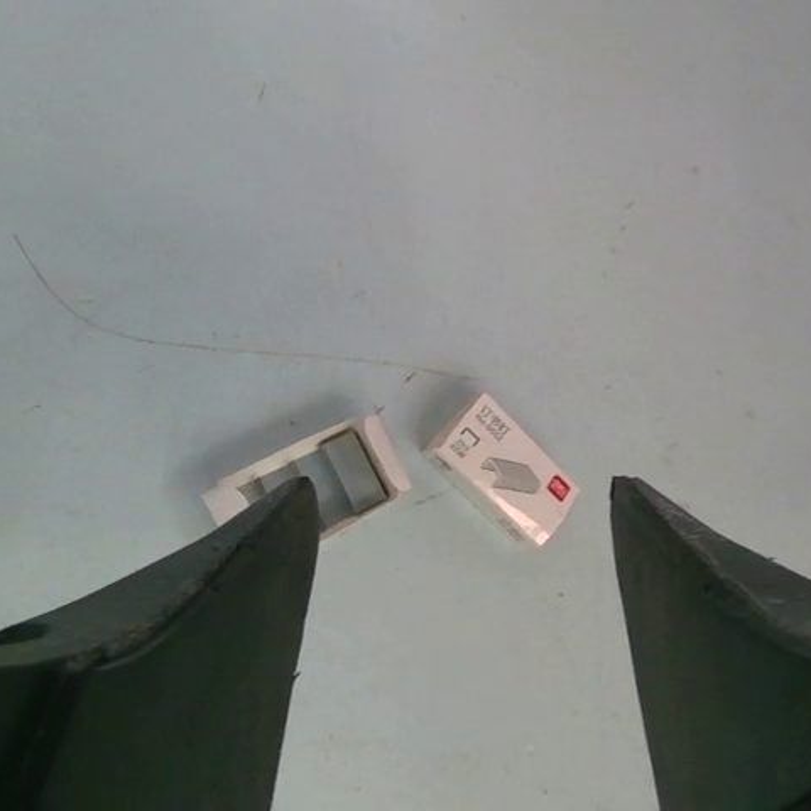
the small box @ (494, 460) ahead of fingertips along the gripper's pointing direction	3in
